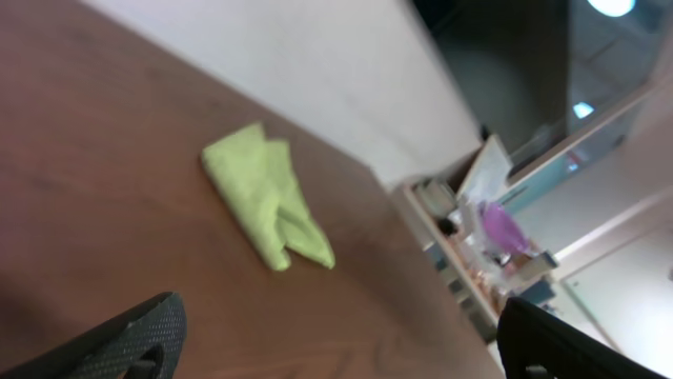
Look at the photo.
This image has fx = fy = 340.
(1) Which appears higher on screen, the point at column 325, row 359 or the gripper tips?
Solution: The gripper tips.
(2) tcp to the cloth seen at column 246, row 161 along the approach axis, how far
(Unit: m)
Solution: Approx. 0.365 m.
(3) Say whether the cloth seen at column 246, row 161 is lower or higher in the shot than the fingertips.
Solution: Higher.
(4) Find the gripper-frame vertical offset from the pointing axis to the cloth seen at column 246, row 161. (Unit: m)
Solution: Down 0.098 m.
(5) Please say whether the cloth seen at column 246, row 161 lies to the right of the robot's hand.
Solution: Nope.
